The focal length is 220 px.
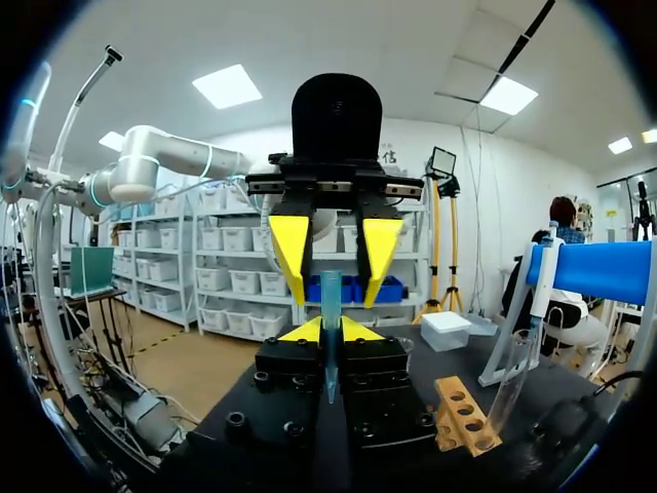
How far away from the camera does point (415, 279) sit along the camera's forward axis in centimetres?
223.0

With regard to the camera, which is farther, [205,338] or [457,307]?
[457,307]

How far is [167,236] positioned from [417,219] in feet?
9.209

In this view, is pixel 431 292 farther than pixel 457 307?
No

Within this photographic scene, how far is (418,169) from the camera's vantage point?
91.39 inches

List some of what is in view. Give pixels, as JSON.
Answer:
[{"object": "rack", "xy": [463, 412]}, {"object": "white pipette", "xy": [543, 277]}, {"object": "blue-topped stand", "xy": [595, 269]}]

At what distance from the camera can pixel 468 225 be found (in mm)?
2226

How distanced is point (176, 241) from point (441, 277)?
3.073 meters

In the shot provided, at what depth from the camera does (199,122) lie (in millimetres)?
2216

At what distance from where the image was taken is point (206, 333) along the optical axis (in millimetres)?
2002

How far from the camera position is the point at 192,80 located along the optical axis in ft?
4.545

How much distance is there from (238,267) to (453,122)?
131.13 inches

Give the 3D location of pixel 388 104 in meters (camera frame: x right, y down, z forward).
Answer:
(0.645, -1.576, 2.097)

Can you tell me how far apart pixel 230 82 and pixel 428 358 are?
2482 mm

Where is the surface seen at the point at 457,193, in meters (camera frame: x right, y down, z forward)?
(1.179, -0.443, 1.780)

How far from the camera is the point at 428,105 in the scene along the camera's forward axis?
78.76 inches

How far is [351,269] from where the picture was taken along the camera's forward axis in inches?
93.39

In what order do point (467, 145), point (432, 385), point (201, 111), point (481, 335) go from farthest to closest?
point (467, 145) → point (201, 111) → point (481, 335) → point (432, 385)
